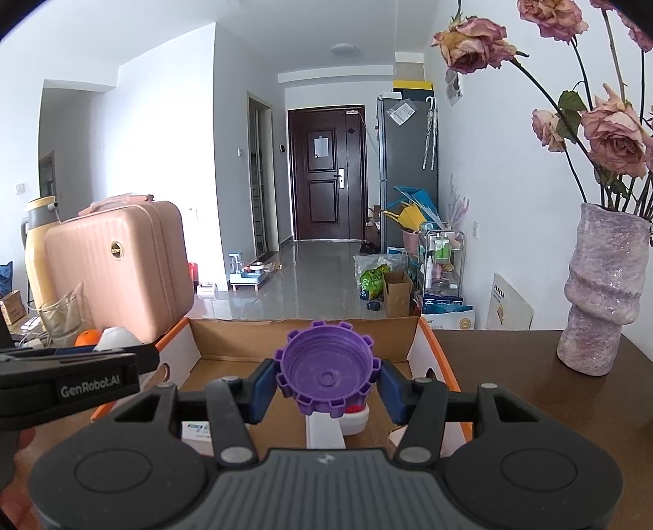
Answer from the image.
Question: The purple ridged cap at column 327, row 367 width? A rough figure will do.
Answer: I'd estimate 5 cm.

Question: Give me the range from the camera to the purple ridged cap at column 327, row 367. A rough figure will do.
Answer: Looks like 15 cm.

